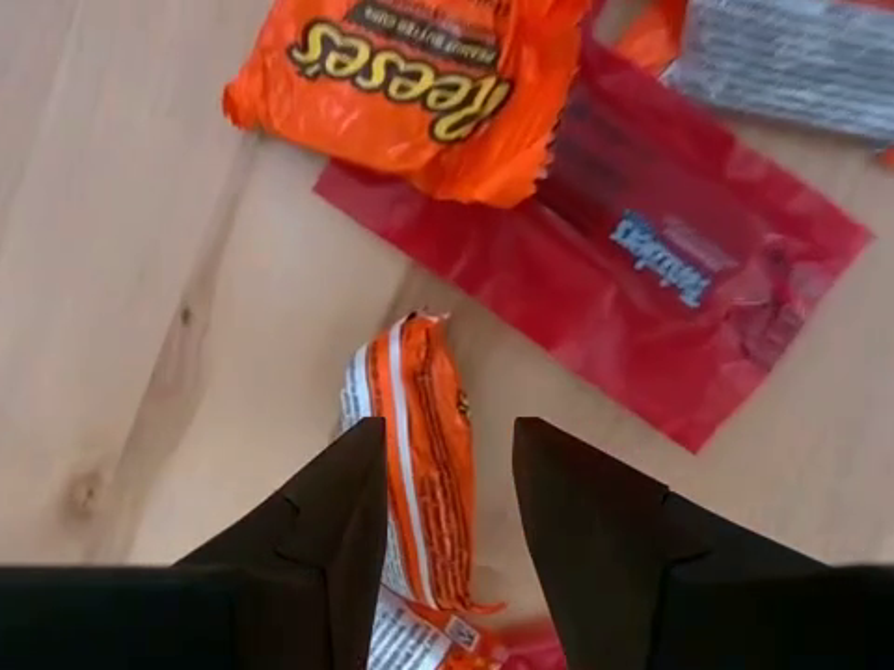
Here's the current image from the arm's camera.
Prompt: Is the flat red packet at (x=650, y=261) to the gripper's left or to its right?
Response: right

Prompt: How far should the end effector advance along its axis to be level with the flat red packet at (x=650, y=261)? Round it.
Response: 4 centimeters

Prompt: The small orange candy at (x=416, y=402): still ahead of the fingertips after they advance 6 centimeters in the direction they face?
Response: no

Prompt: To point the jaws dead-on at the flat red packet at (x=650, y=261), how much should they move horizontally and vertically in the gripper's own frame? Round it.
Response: 5 centimeters right, 3 centimeters up

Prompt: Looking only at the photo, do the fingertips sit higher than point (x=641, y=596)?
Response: yes

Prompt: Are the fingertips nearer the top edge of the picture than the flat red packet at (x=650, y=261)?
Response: no

